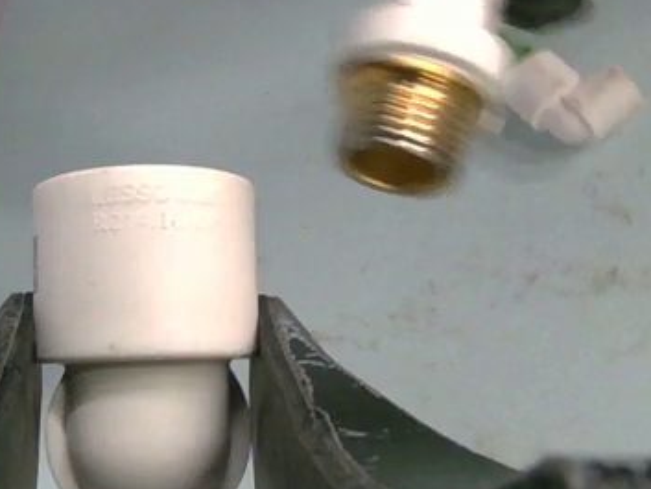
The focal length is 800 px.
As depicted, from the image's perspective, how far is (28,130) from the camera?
2.304 ft

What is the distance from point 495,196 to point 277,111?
0.569ft

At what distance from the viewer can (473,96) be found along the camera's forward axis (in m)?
0.12

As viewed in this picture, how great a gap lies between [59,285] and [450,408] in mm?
389

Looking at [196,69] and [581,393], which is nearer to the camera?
[581,393]

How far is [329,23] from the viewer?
0.59 m

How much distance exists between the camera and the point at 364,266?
52.6cm

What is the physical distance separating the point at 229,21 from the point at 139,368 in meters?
0.55

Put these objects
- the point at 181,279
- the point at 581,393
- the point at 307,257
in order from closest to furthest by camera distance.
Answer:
1. the point at 181,279
2. the point at 581,393
3. the point at 307,257

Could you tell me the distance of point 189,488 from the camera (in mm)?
119

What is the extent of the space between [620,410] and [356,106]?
0.36 meters

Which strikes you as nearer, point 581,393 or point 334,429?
point 334,429

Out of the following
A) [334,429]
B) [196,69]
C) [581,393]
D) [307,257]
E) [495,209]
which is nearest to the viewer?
[334,429]

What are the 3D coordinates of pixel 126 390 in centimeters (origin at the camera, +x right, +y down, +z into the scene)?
(-3.0, 2.2, 11.6)

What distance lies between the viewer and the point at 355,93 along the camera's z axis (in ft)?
0.42

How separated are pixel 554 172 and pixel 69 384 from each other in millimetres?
414

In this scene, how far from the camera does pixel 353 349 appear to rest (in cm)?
51.4

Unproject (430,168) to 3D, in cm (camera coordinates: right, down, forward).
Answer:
(1.5, -1.2, 12.7)

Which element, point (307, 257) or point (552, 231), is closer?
point (552, 231)

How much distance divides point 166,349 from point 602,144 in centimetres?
41.8

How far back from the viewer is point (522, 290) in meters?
0.48

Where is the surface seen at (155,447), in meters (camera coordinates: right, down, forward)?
(-0.025, 0.030, 0.116)

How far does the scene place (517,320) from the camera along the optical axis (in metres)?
0.48
